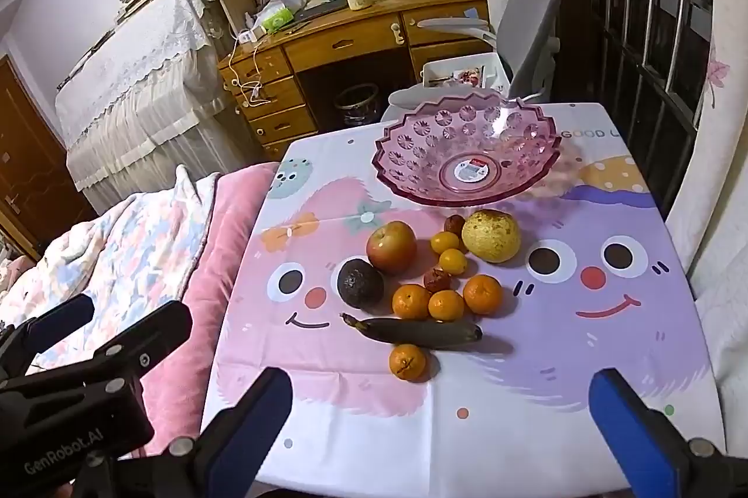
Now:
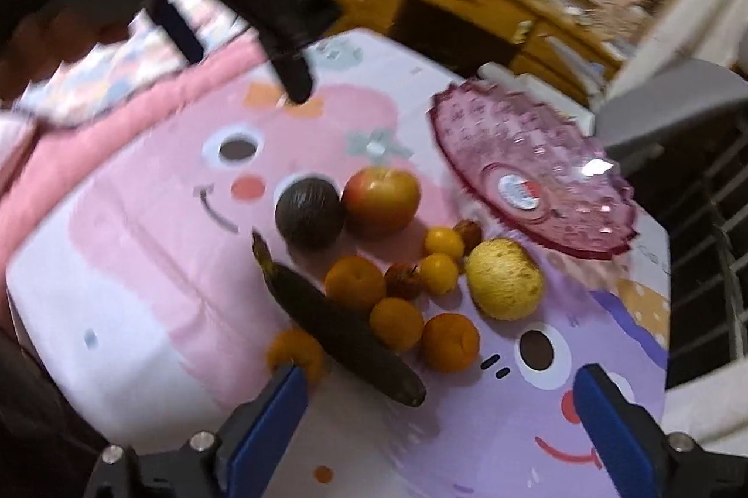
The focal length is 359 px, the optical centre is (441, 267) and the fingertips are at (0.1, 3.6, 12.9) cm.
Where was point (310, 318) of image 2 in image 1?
[400, 336]
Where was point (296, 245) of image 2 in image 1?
[366, 305]
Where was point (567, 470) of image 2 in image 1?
[613, 320]
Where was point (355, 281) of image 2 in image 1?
[409, 299]
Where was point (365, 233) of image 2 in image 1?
[396, 271]
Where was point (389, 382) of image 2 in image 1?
[457, 337]
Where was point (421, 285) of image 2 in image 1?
[447, 275]
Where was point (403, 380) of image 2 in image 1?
[463, 330]
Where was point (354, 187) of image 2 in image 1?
[371, 252]
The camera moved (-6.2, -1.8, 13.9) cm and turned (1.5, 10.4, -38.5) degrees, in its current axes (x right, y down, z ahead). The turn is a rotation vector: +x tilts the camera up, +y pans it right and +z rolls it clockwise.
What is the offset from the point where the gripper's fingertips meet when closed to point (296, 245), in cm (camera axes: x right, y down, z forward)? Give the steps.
Match in image 1: (366, 305)
Lens distortion: too large to triangulate
Depth ≈ 25.9 cm
Right of the camera ≈ -11.1 cm
Down from the camera ≈ -1.7 cm
From the fingertips = (right, down, depth) - fingertips = (-11.1, -1.7, 25.9) - (0.1, 3.6, 12.9) = (-11.2, -5.3, 13.0) cm
Between the fingers? no
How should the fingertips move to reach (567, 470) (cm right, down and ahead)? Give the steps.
Match in image 1: (613, 320)
Lens distortion: too large to triangulate
Depth ≈ 26.6 cm
Right of the camera ≈ 11.1 cm
Down from the camera ≈ 17.9 cm
From the fingertips = (right, down, depth) - fingertips = (11.1, 17.9, 26.6) - (0.1, 3.6, 12.9) = (11.0, 14.3, 13.7) cm
Between the fingers? no
